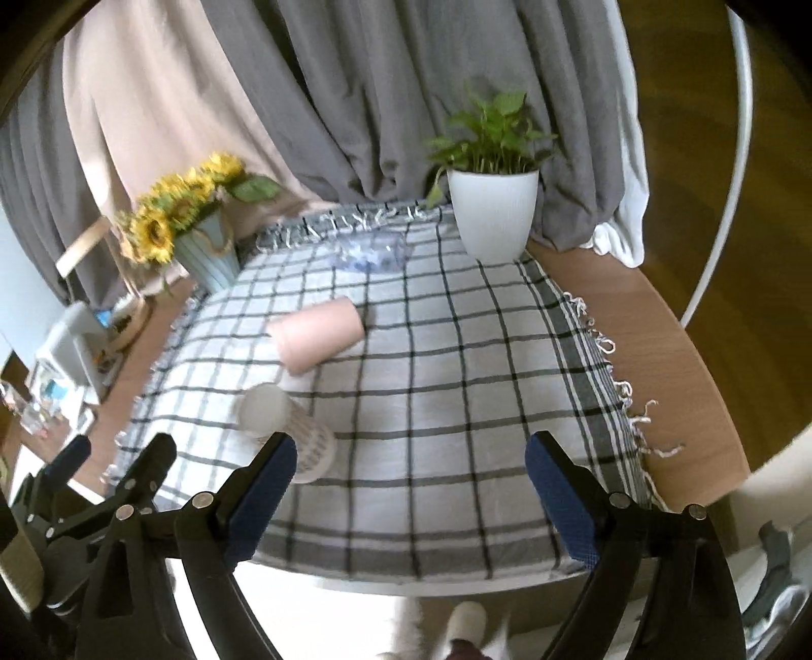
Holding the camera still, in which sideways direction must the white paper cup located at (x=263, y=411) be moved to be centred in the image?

right

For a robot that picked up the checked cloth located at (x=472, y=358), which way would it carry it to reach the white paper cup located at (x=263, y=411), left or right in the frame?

left

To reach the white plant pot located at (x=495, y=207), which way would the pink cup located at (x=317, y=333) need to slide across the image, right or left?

right

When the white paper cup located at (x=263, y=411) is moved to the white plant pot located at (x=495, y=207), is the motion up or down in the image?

up

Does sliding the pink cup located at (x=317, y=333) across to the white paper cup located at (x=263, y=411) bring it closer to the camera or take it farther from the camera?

closer

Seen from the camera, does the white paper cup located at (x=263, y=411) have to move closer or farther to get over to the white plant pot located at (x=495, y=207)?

farther

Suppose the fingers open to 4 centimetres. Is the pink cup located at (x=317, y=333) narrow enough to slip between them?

no

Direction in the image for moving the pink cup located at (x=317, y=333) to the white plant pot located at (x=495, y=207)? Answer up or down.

up

